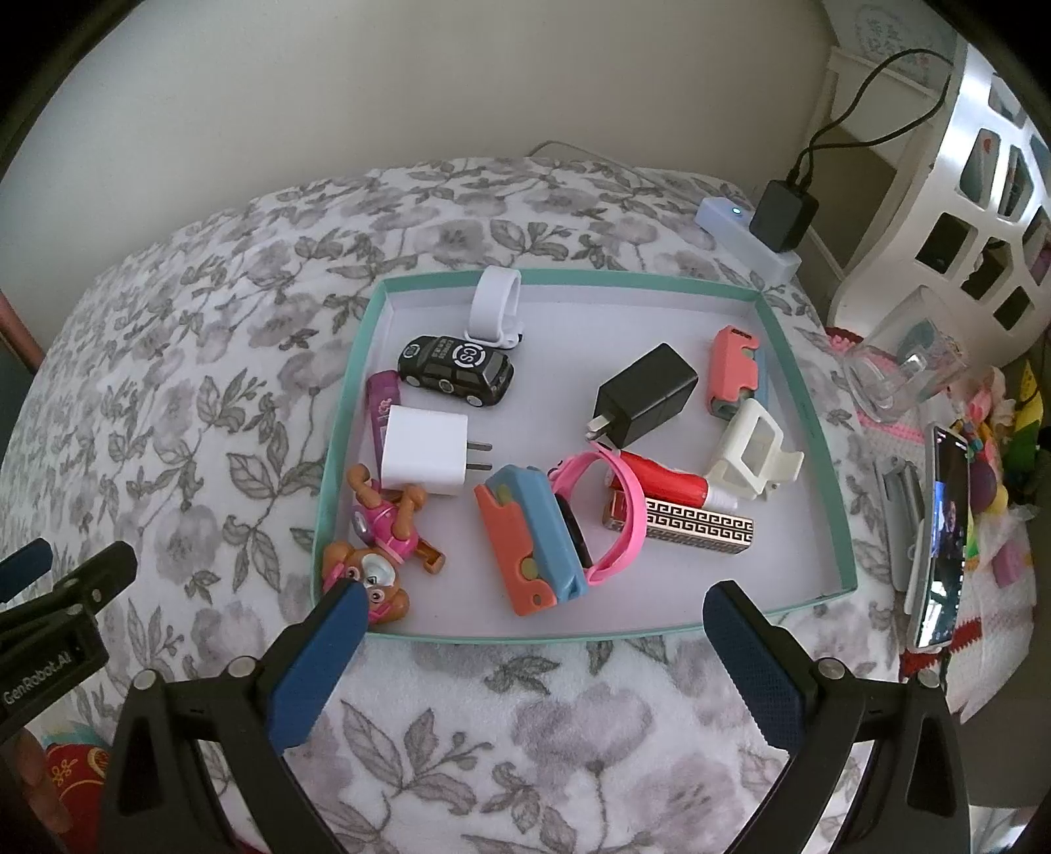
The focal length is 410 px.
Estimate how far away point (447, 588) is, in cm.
19.7
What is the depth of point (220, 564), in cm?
19.8
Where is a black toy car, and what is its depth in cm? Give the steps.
Pixel: (457, 372)
Opposite edges: (446, 394), (464, 340)
Apparent size = sqrt((464 - 446)^2 + (394 - 340)^2) = 57 px
True size ≈ 3.4 cm
Distance = focal length * true size / apparent size = 410 * 3.4 / 57 = 24.5 cm
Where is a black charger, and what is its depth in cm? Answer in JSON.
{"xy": [648, 395], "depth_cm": 20.1}
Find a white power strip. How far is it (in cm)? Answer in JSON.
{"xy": [746, 237], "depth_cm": 30.4}
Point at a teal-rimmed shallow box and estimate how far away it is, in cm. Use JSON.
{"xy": [815, 421], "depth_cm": 21.4}
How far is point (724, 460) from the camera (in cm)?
19.7
